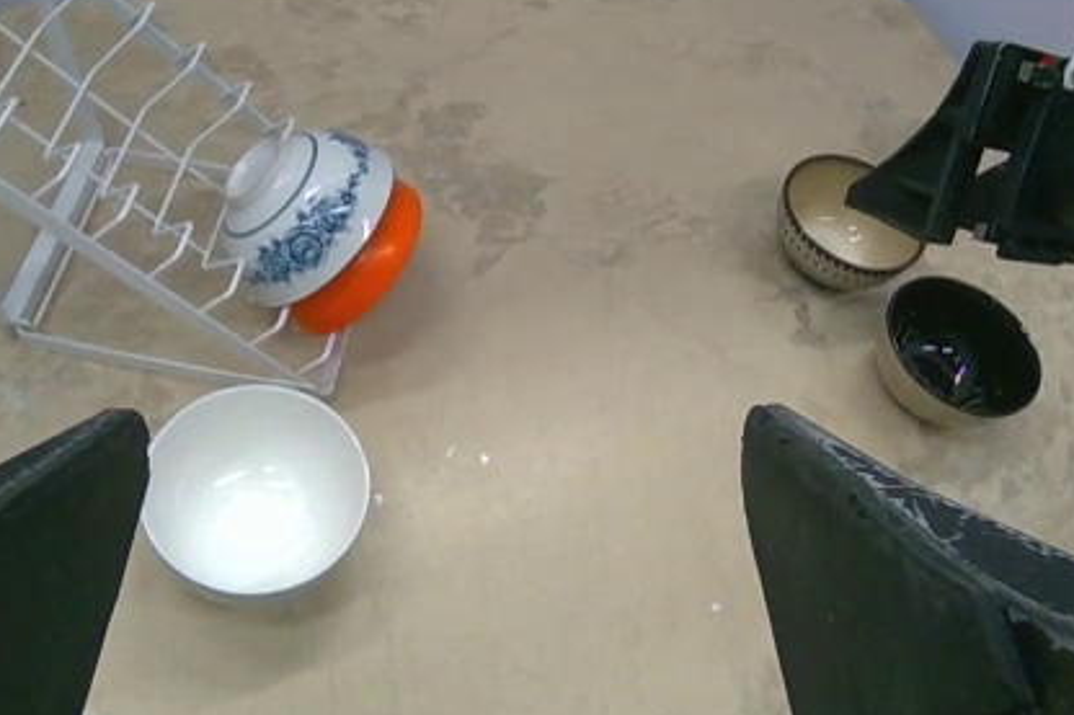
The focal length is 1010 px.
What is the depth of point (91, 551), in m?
0.129
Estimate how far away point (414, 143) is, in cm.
78.0
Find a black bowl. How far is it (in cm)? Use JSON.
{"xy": [959, 360], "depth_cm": 72.1}
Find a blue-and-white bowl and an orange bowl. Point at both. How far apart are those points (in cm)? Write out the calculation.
Blue-and-white bowl: pixel (311, 192), depth ≈ 56.1 cm
Orange bowl: pixel (367, 277), depth ≈ 57.9 cm
Gap in the image plane ≈ 5.6 cm
Depth gap = 57.9 - 56.1 = 1.8 cm
Straight-line distance = √(gap in the image plane² + depth gap²) = √(5.6² + 1.8²) = 5.9 cm
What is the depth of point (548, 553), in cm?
59.9
